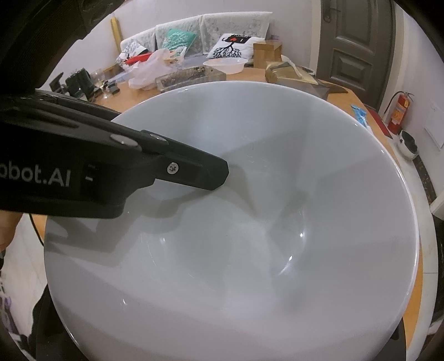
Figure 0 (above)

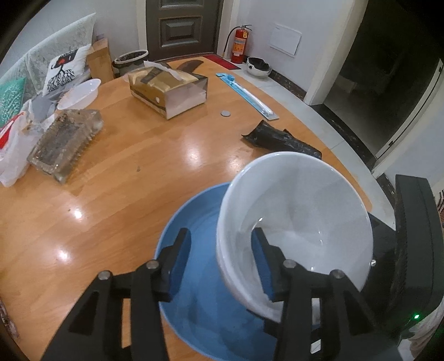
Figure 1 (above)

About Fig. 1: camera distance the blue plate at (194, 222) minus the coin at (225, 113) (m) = -0.13
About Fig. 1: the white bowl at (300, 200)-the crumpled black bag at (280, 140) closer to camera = white bowl
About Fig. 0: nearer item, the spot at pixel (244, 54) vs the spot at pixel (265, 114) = spot at pixel (265, 114)
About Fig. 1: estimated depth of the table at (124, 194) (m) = 0.21
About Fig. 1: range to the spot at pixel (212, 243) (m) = 0.19
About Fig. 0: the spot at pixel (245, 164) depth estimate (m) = 0.10
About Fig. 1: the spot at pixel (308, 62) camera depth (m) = 1.03
